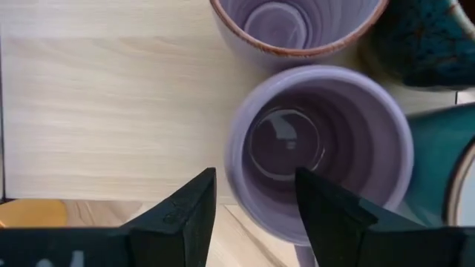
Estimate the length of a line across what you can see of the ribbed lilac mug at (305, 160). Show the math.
Real span ≈ 8.3 cm
Endpoints: (241, 205), (394, 100)
Span in pixels = sqrt((394 - 241)^2 + (205 - 100)^2) = 186 px
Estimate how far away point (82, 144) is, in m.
0.223
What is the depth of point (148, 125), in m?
0.220
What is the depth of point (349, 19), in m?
0.135
